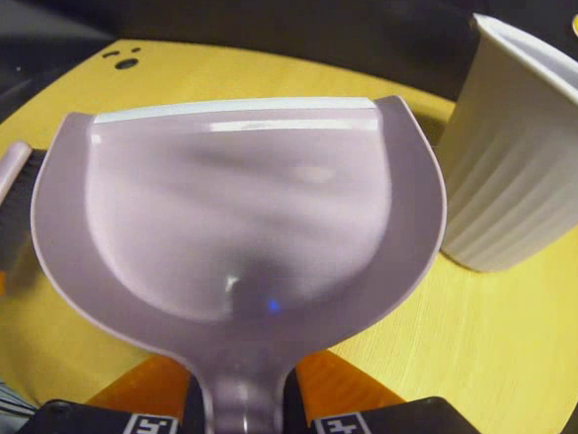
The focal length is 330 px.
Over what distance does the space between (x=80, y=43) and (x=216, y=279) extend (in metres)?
0.78

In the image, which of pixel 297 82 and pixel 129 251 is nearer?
pixel 129 251

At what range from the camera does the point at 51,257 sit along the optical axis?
0.10m

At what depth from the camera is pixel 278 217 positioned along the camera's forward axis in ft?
0.50

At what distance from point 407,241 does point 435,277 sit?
0.19m

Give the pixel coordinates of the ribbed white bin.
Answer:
(533, 151)

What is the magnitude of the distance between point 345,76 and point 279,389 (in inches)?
22.45

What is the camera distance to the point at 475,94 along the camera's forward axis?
0.21m

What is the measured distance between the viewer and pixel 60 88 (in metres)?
0.44

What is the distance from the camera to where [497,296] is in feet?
0.93

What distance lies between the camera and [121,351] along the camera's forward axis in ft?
0.68

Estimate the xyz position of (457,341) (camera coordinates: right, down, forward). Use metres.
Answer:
(0.168, 0.137, 0.253)

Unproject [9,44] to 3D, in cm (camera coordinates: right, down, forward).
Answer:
(-66.3, -47.4, 42.0)

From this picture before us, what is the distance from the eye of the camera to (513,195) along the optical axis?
0.20 m

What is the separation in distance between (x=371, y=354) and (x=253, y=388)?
7.25 inches

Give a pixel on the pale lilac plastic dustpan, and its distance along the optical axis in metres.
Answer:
(241, 220), 0.150 metres

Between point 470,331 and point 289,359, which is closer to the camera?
point 289,359

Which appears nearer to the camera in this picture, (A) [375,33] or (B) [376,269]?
(B) [376,269]

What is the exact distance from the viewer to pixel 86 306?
95mm
